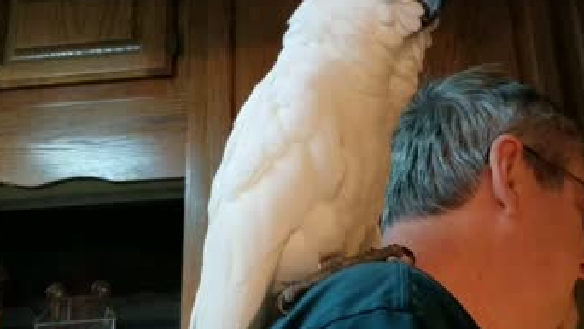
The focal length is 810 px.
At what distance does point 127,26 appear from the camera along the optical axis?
5.24 ft

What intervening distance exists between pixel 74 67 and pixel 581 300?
3.35ft

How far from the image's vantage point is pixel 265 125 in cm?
92

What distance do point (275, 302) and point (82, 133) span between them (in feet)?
2.56

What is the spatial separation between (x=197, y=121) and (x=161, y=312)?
434mm

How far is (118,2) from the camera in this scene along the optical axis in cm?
163

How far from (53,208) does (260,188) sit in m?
0.93

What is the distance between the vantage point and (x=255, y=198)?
2.93ft

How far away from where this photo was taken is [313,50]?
981 millimetres

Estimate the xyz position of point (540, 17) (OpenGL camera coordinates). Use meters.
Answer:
(0.47, 0.28, -1.50)

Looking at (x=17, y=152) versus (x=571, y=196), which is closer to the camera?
(x=571, y=196)

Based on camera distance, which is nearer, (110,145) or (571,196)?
(571,196)

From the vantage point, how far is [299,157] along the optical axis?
884 millimetres

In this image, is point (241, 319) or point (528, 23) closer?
point (241, 319)

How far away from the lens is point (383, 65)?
98 centimetres

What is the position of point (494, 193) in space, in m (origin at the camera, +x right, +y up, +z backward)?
(0.19, -0.03, -0.77)

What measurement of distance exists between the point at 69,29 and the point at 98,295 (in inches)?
21.4

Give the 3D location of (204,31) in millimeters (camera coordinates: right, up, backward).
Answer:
(-168, 256, -1576)

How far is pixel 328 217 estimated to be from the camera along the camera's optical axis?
34.7 inches

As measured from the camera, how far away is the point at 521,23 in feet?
4.94

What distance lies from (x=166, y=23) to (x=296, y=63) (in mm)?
685
